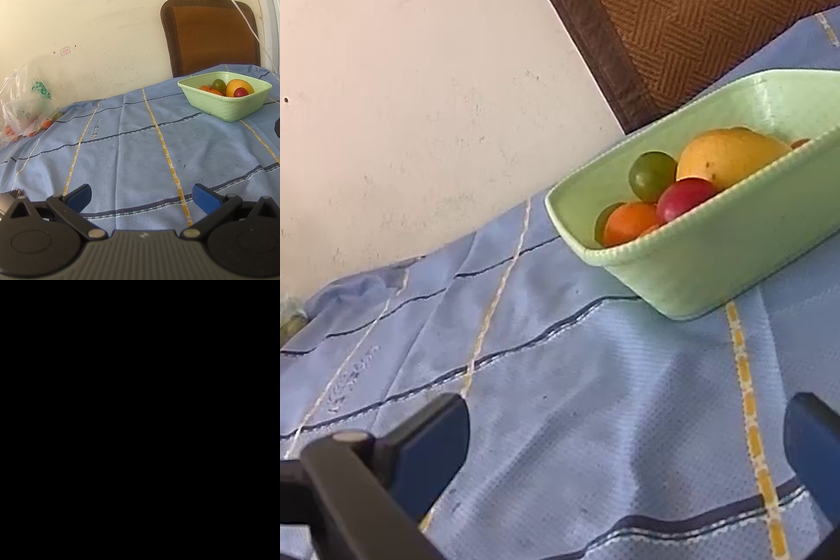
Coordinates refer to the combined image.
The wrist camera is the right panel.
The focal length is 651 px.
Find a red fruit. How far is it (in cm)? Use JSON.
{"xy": [686, 197], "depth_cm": 27.5}
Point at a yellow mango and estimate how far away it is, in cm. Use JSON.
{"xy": [724, 156], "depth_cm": 28.5}
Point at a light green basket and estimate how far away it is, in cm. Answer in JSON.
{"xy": [768, 232], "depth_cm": 28.1}
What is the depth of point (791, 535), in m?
0.18
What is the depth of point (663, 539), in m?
0.19
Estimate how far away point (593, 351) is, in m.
0.32
